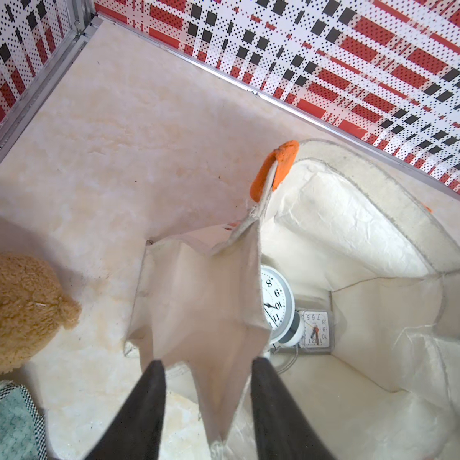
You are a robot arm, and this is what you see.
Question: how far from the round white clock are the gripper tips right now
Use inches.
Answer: 11.9 inches

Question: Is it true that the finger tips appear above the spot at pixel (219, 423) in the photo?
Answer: yes

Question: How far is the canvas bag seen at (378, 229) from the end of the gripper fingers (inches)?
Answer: 10.2 inches

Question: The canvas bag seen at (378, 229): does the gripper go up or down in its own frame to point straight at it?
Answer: down

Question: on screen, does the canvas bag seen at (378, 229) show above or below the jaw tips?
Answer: above

